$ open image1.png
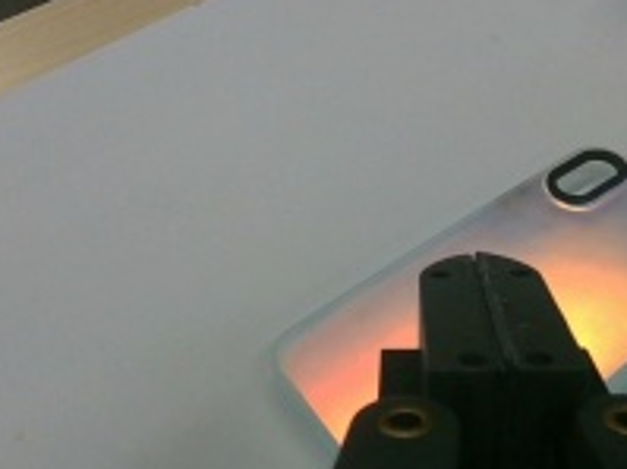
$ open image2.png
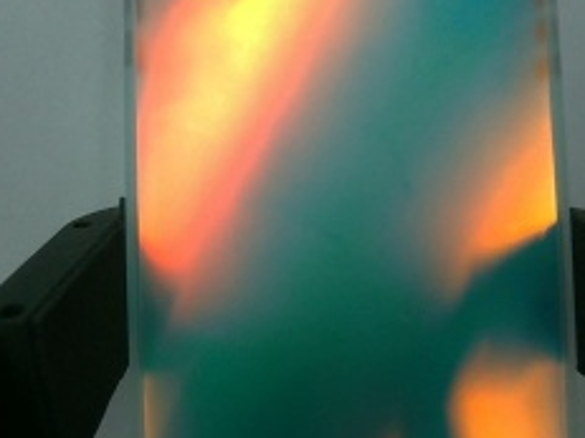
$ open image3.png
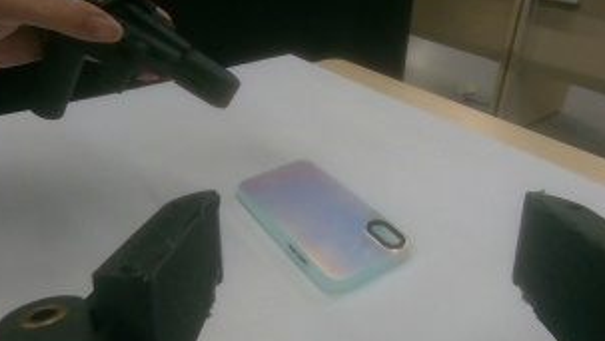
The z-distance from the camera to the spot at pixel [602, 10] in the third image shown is 135.3 centimeters.
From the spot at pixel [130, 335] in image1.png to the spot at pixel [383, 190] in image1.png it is 10.3 centimeters.
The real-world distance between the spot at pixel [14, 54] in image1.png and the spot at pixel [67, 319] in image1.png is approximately 19.4 centimeters.
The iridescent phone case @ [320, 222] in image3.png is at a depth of 34.0 centimeters.
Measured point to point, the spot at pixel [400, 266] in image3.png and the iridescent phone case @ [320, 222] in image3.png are 7.4 centimeters apart.
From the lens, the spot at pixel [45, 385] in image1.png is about 22.3 centimeters away.
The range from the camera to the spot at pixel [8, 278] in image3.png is 29.3 centimeters.
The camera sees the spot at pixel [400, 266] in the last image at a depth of 29.7 centimeters.
